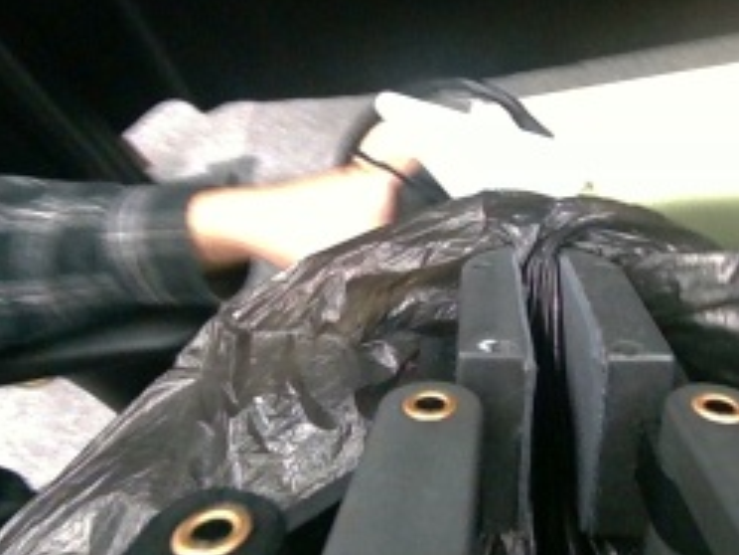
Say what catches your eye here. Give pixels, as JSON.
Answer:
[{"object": "bag", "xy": [287, 374]}]

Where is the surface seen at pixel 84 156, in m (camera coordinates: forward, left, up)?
(1.278, 0.517, 0.225)

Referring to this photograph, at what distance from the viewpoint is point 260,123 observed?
5.391 feet

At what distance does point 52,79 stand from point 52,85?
1.2 centimetres

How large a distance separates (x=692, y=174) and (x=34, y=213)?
1.360ft

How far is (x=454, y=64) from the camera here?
1227 mm

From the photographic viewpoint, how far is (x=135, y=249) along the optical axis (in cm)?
40.0

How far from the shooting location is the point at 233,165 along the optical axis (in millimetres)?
1579

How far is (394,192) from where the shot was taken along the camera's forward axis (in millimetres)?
319

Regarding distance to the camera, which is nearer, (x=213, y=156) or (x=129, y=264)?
(x=129, y=264)

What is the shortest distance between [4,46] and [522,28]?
33.90 inches

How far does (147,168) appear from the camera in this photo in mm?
1556

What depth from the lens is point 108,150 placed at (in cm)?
134.4

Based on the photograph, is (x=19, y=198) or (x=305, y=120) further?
(x=305, y=120)

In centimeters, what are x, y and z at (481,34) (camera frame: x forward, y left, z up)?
(116.6, -20.7, 45.0)

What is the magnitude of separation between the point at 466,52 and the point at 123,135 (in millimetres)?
741

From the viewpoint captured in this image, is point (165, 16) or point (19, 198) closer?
point (19, 198)

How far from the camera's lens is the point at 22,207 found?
1.391 ft
